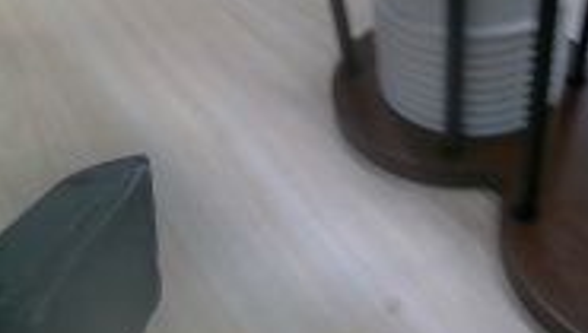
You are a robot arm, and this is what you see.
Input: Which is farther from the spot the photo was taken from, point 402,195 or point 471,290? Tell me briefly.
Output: Point 402,195 is farther.
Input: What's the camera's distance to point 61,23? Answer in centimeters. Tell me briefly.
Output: 37.4 centimetres or so.
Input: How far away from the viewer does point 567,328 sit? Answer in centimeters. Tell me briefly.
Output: 18.9 centimetres or so.
